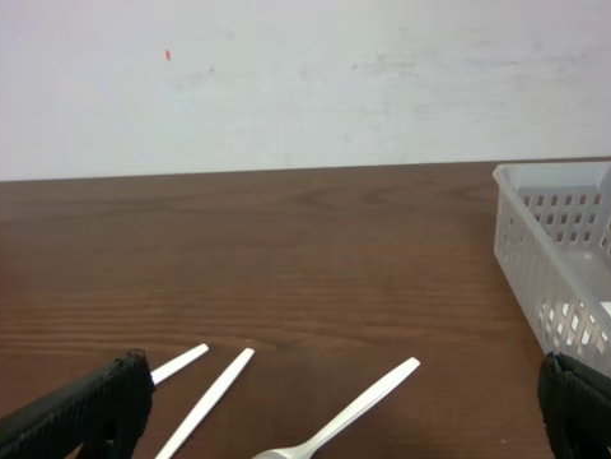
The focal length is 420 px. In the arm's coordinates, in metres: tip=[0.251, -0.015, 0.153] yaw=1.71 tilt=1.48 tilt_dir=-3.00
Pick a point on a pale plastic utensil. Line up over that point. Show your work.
Pale plastic utensil: at (390, 381)
Where the gripper would land: below the image
Gap right in the image ~ 0.031 m
Gap up in the image ~ 0.130 m
Image right, in the arm's axes = (cos(yaw), sin(yaw)) = (cos(1.71), sin(1.71)) = (-0.139, 0.990)
Image up, in the arm's axes = (-sin(yaw), cos(yaw)) = (-0.990, -0.139)
Move = gap right * image right + gap up * image up = 0.031 * (-0.139, 0.990) + 0.130 * (-0.990, -0.139) = (-0.133, 0.013) m
Goal = tip + move = (0.251, -0.015) + (-0.133, 0.013) = (0.118, -0.002) m
Distance to move = sqrt((-0.133)**2 + 0.013**2) = 0.134 m
Already lined up (within 0.02 m)? 0.134 >= 0.02, so no
